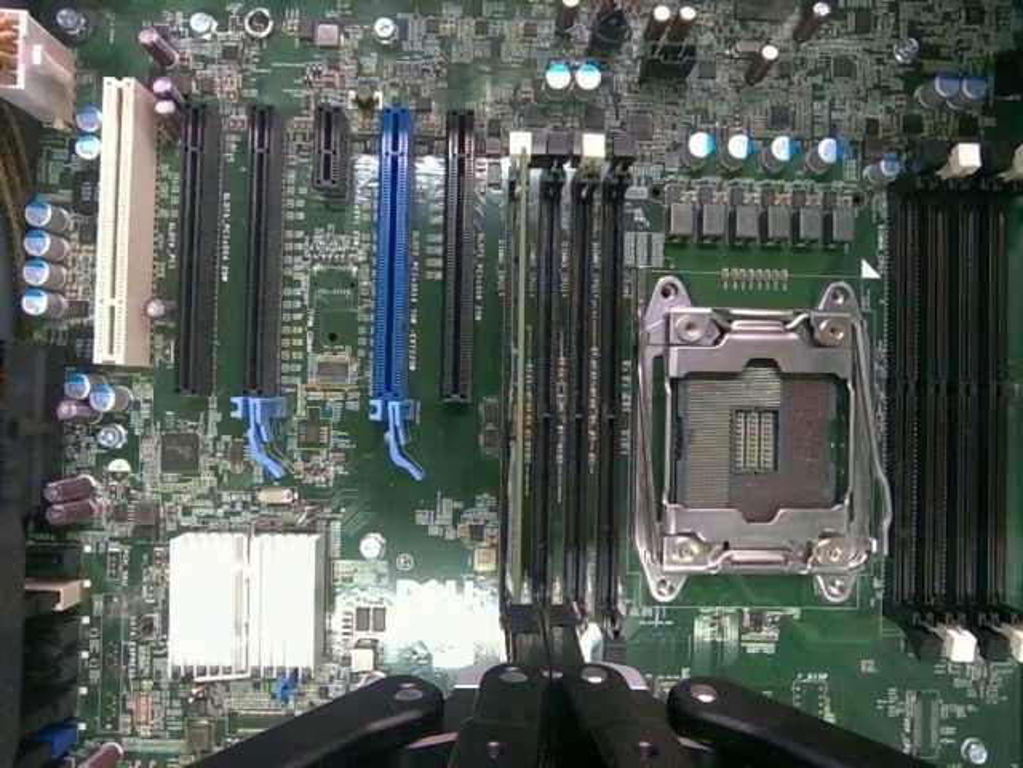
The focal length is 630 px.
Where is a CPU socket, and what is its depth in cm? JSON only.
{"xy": [761, 476], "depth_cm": 20.0}
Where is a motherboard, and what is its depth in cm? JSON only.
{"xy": [456, 311], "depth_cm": 19.9}
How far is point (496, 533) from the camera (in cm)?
20.0
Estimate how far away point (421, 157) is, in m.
0.202
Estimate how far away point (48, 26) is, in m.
0.200
